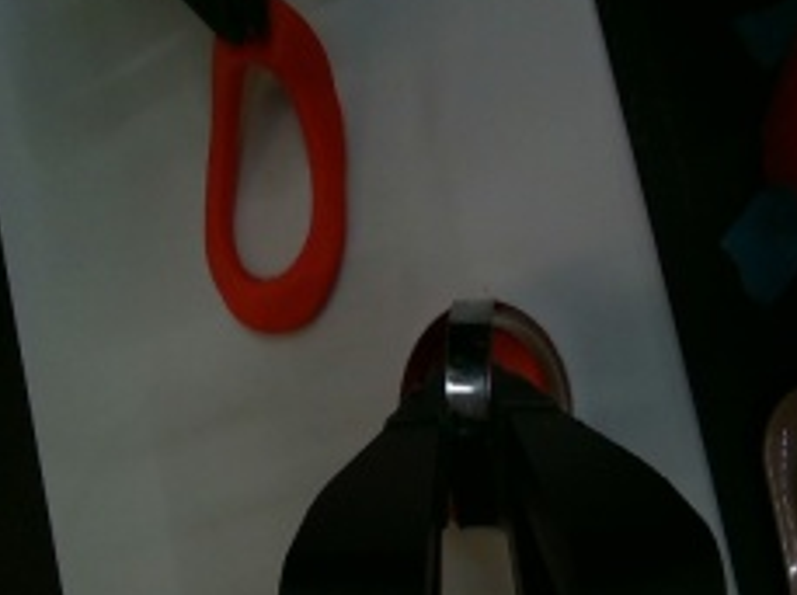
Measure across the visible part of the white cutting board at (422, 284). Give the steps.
True size ≈ 24.6 cm
Edges: (26, 354), (653, 244)
Size in pixels = √((653 - 26)² + (354 - 244)²) = 637 px
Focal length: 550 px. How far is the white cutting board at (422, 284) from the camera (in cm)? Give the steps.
Depth = focal length × true size / size in pixels = 550 × 24.6 / 637 = 21.2 cm
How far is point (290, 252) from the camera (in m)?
0.202
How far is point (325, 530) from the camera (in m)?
0.079
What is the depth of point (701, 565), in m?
0.071
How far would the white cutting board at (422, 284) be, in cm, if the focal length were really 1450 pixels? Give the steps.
Depth = focal length × true size / size in pixels = 1450 × 24.6 / 637 = 56.0 cm
